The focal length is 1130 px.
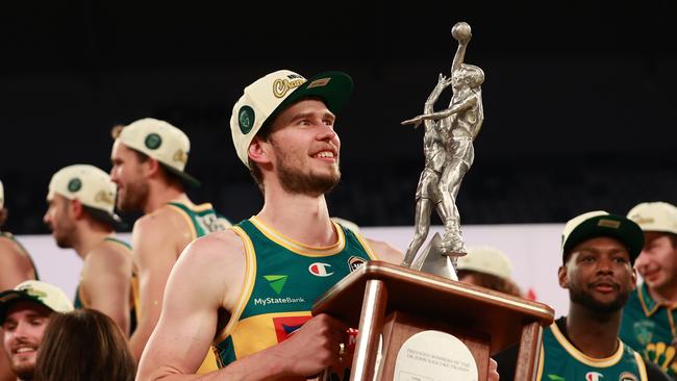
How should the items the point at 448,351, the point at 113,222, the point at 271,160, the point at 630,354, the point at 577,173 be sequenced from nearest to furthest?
the point at 448,351 → the point at 271,160 → the point at 630,354 → the point at 113,222 → the point at 577,173

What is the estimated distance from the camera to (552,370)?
3750mm

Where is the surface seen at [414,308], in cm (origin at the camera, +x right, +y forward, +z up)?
(14, 216, -23)

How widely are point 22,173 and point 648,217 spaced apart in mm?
4694

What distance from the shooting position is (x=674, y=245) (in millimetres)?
5160

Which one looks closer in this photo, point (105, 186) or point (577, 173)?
point (105, 186)

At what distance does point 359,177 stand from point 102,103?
6.45 ft

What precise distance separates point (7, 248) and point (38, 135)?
3.25 m

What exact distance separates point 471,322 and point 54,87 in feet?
21.5

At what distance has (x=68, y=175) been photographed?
5.79 metres

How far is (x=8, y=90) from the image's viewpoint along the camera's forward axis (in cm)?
827

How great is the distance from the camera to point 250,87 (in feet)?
8.99

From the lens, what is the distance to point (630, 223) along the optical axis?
155 inches

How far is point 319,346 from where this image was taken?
2.22 metres

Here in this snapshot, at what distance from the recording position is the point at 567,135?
25.2ft

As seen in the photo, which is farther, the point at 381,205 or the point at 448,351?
the point at 381,205

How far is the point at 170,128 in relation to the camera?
5.38 meters

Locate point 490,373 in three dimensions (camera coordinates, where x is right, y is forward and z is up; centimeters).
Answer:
(30, 225, -36)

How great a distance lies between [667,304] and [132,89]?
4.43 metres

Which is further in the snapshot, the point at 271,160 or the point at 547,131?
the point at 547,131

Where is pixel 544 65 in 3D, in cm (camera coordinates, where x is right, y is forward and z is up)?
(143, 783, 87)

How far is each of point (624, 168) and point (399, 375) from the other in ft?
19.0

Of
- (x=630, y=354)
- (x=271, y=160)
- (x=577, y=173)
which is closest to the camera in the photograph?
(x=271, y=160)
